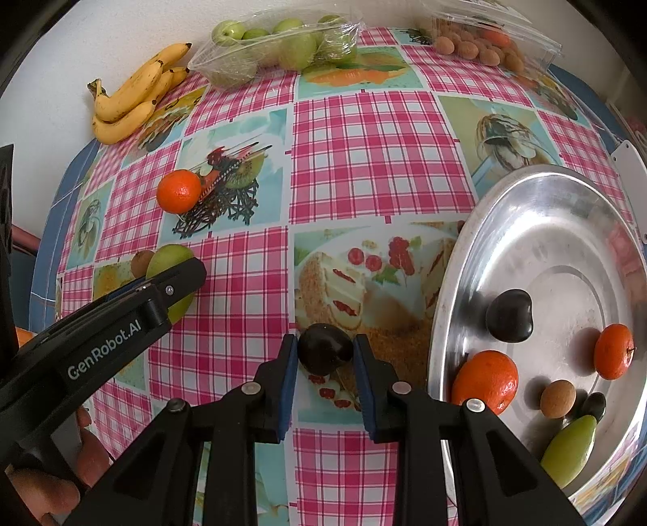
So how far away from us is the dark plum at 323,351 in this picture in cm? Digits only. Answer: 11.5
For the log: distance between the spot at 292,488 and the dark plum at 323,351 in cm? Digits only. Answer: 10.1
Who's closer to the camera, the spot at 392,210 or the spot at 231,418? Answer: spot at 231,418
Give the 3D distance separating the spot at 234,401 and the spot at 392,210. Give it in cm. Digits only. Answer: 13.0
Need depth of the spot at 381,244 from the camera. Give it in cm. Digits only. Answer: 14.0
What depth does the camera see the spot at 249,359 at in cm? Digits only. Answer: 14.0
